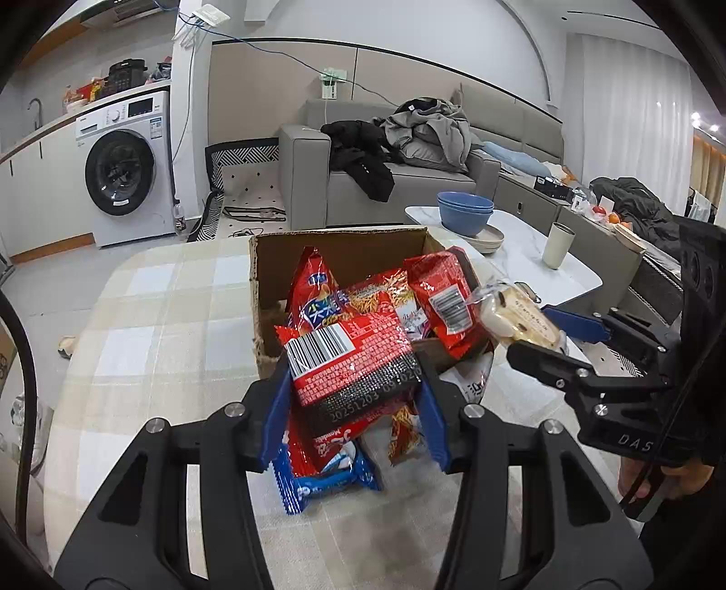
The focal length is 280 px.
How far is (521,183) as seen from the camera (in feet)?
4.846

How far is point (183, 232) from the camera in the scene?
63.75 inches

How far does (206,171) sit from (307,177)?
1.240m

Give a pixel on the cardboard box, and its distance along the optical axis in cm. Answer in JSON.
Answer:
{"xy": [340, 248], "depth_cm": 38.2}

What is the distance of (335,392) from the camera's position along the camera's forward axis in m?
0.104

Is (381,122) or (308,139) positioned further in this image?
(381,122)

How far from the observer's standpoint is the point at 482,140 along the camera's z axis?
8.418 feet

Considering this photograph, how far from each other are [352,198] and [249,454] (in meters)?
1.628

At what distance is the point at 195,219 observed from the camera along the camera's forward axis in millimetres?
1655

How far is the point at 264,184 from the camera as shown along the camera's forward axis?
7.768 feet

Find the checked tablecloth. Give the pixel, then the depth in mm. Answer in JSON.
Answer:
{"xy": [150, 318], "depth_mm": 362}

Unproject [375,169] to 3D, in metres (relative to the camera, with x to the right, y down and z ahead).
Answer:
(0.112, -0.656, 1.470)

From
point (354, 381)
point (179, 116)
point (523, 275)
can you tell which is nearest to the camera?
point (354, 381)

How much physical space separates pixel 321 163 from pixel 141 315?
121.6 cm

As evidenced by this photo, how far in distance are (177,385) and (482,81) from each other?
3.642 meters

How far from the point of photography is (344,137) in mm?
1420

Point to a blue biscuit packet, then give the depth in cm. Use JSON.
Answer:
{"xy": [318, 486], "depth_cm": 19.7}

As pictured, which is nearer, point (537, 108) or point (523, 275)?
point (523, 275)

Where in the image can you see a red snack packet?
[354, 359]

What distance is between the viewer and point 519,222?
131.2cm

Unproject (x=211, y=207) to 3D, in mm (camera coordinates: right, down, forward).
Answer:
(-1120, -613, 1895)
